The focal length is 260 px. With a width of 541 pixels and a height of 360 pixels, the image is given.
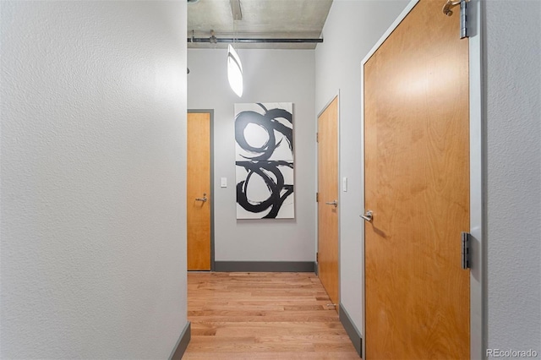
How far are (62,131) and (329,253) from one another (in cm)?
233

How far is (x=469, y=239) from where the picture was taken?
0.79 m

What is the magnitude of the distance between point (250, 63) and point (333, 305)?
2831mm

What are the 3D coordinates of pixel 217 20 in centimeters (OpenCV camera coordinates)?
(-55, -166, 265)

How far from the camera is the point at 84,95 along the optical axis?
0.80 meters

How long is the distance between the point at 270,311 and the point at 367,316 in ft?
3.10

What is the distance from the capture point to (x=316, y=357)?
1.69 m

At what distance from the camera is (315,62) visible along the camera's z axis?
3152 mm

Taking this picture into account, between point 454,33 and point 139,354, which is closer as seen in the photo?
point 454,33

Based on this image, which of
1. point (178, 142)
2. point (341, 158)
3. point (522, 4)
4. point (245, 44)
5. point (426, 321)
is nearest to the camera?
point (522, 4)

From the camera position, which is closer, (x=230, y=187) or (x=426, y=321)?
(x=426, y=321)

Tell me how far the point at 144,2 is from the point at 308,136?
2290 millimetres

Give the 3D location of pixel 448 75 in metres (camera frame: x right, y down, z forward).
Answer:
(0.61, -0.36, 0.87)

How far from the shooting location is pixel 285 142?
10.3 ft

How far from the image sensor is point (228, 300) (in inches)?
96.7

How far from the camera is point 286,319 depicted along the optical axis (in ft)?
6.88

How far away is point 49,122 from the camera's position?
2.22ft

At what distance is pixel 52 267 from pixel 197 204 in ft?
8.31

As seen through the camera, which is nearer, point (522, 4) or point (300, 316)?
point (522, 4)

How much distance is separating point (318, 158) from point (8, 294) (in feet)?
9.10

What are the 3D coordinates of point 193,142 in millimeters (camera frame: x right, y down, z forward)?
(-955, -470, 3186)

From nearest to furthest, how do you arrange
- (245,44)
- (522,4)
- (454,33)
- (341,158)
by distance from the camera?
(522,4) → (454,33) → (341,158) → (245,44)

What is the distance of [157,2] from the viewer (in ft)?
4.30
